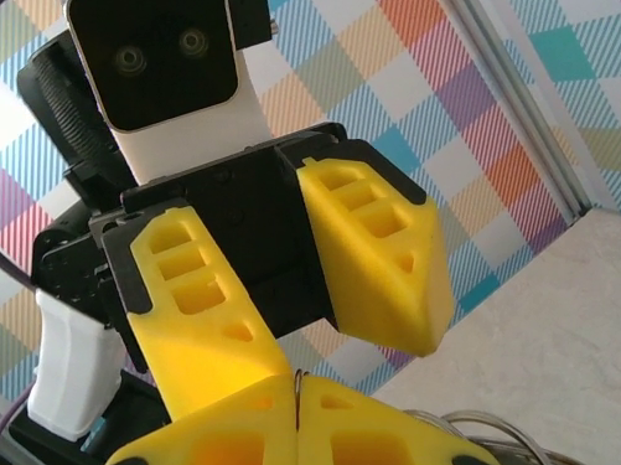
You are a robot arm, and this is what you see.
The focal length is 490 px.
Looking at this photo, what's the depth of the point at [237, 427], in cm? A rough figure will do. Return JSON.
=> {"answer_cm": 7}
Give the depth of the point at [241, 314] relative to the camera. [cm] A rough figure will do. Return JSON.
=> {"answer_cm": 10}
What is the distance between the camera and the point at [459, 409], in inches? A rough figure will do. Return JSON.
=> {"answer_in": 28}
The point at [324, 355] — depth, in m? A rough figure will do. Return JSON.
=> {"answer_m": 0.89}
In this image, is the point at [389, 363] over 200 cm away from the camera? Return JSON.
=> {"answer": false}
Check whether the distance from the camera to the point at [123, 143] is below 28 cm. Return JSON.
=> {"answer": true}
